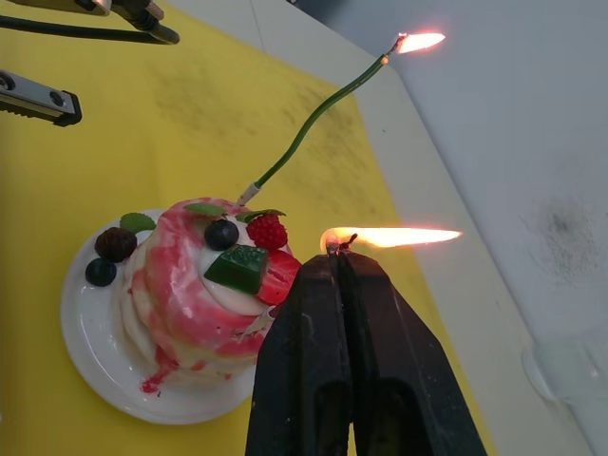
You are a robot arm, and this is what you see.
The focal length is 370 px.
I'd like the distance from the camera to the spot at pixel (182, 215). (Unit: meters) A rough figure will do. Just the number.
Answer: 0.18
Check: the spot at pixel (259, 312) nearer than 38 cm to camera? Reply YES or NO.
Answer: YES
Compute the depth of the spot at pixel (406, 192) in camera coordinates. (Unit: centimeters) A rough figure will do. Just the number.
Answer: 50
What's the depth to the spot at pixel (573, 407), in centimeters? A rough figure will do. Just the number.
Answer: 47
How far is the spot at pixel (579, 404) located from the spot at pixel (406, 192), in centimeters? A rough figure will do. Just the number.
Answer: 35
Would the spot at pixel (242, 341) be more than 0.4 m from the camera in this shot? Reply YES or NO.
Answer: NO
